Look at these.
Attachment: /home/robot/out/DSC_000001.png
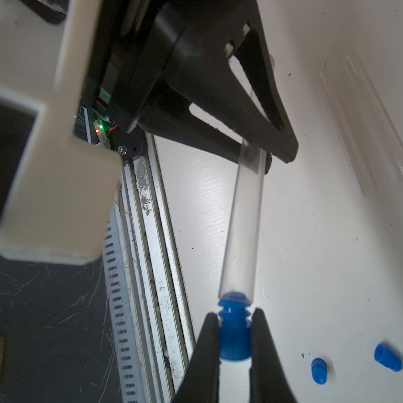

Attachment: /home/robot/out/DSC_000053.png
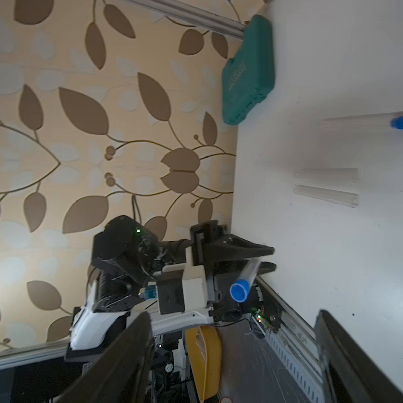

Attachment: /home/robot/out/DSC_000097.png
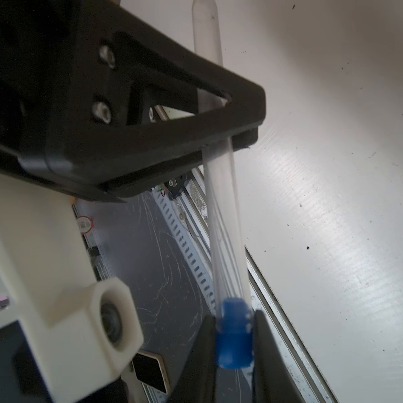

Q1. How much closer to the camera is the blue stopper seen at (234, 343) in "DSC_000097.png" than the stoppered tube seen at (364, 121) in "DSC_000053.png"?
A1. 0.267 meters

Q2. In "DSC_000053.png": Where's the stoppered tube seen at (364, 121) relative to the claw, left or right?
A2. right

